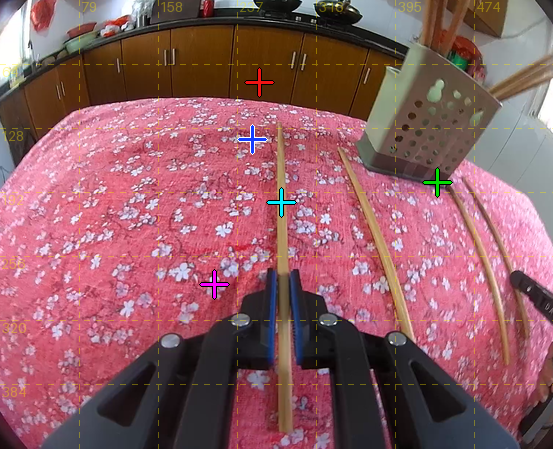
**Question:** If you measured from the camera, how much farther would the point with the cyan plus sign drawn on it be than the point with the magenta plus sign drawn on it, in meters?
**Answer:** 0.042 metres.

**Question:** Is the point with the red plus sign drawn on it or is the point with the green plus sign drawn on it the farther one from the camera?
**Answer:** The point with the red plus sign drawn on it.

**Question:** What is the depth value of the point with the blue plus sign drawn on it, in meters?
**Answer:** 0.217 metres.

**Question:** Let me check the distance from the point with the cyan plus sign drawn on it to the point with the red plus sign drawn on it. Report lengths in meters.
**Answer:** 1.262 metres.

